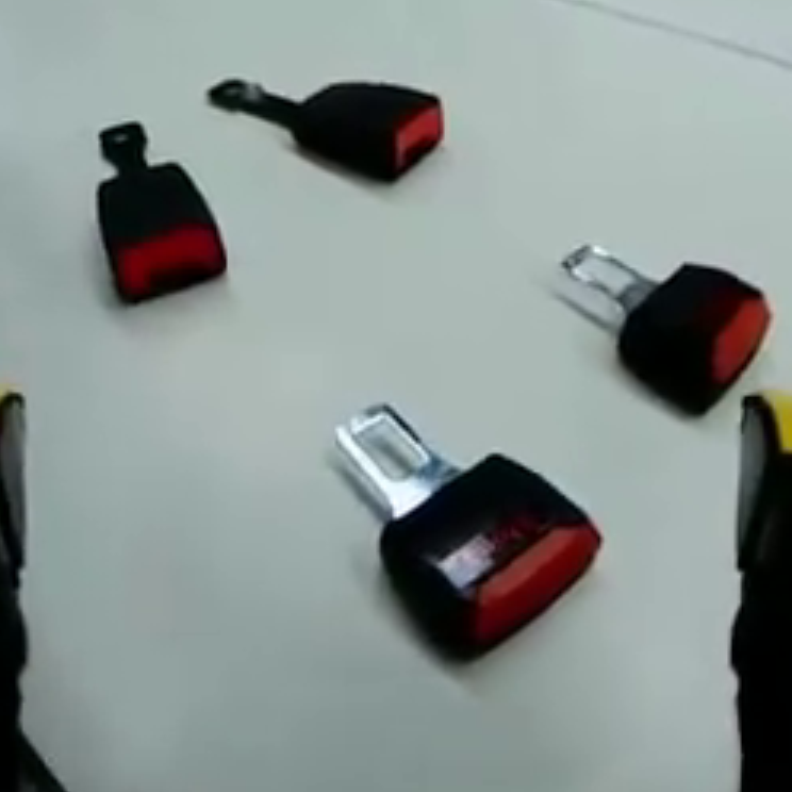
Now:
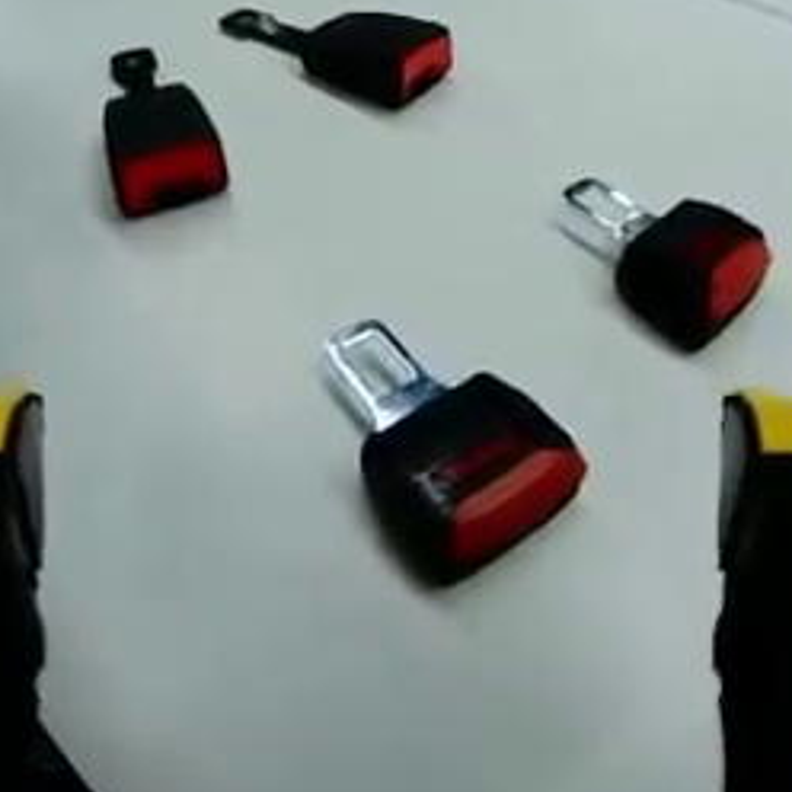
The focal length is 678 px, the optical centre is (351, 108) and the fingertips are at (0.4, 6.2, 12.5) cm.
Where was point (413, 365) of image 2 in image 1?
[425, 449]
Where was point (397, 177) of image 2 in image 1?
[394, 252]
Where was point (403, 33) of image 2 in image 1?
[394, 104]
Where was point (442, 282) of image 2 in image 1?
[446, 358]
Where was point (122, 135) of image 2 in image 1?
[117, 218]
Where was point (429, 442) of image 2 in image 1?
[446, 526]
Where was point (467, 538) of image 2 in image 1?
[488, 617]
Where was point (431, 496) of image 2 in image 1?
[451, 579]
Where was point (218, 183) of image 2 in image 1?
[216, 267]
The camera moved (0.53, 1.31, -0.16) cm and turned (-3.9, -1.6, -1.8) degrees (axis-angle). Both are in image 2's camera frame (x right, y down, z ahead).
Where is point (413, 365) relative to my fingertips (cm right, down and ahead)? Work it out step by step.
Same point in image 1: (425, 449)
Lens distortion: too large to triangulate
Depth by eye ≈ 19.9 cm
Right of the camera ≈ 1.9 cm
Down from the camera ≈ 8.0 cm
From the fingertips = (right, down, depth) - fingertips = (1.9, 8.0, 19.9) - (0.4, 6.2, 12.5) = (1.5, 1.8, 7.4) cm
Between the fingers? no
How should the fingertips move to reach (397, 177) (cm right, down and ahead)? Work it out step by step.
Same point in image 1: (394, 252)
Lens distortion: too large to triangulate
Depth by eye ≈ 29.6 cm
Right of the camera = (x - centre x) × depth / focal length = (397 - 351) × 29.6 / 678 = 2.0 cm
Down from the camera = (y - centre y) × depth / focal length = (177 - 108) × 29.6 / 678 = 3.0 cm
From the fingertips = (right, down, depth) - fingertips = (2.0, 3.0, 29.6) - (0.4, 6.2, 12.5) = (1.6, -3.2, 17.1) cm
Between the fingers? no
